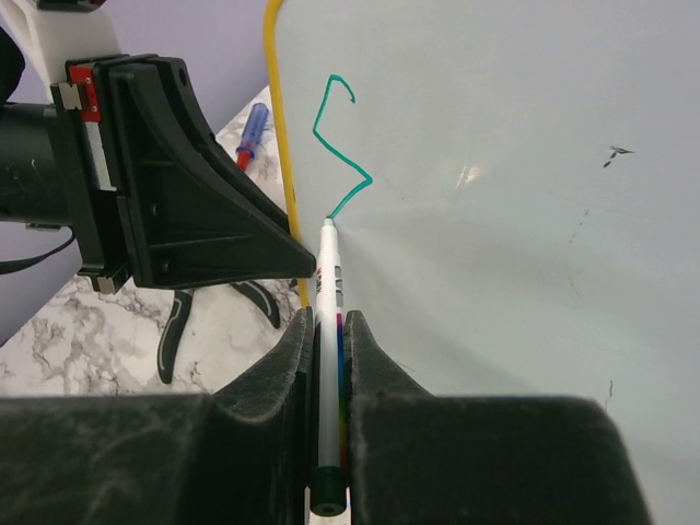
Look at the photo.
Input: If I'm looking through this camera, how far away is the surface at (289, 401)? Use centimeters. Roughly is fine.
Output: 8 cm from the camera.
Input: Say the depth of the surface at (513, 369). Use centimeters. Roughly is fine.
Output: Around 17 cm.
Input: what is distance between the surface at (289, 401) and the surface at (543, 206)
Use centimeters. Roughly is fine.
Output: I get 10 cm.
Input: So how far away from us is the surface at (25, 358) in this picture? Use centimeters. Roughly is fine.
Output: Depth: 47 cm.
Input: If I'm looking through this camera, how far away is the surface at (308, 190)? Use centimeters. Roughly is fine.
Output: Around 19 cm.
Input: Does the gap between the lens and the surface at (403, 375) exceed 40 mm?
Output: Yes
